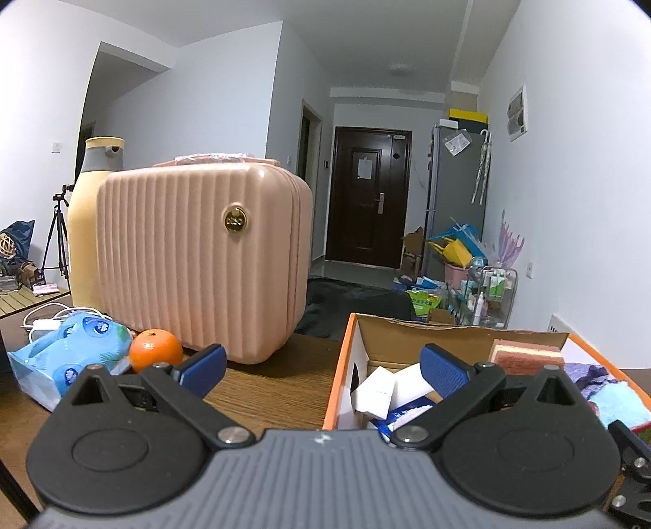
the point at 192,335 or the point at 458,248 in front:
the point at 192,335
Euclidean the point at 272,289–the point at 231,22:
3.16 m
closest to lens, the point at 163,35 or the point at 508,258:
the point at 508,258
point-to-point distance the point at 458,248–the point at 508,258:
0.51 m
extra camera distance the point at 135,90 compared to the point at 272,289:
2.37 m
